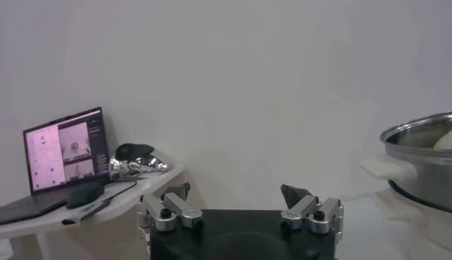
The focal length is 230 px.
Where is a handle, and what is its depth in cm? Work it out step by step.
Position in the image: (385, 167)
Edge pixels: (359, 164), (417, 171)
Apparent size = √((417 - 359)² + (171 - 164)²) = 58 px
Actual size ≈ 7.7 cm
Depth = focal length × actual size / apparent size = 230 × 7.7 / 58 = 30.5 cm
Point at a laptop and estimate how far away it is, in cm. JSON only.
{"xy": [66, 151], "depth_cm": 81.9}
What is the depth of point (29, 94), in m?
0.885
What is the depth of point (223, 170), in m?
0.735
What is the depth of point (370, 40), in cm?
60.9
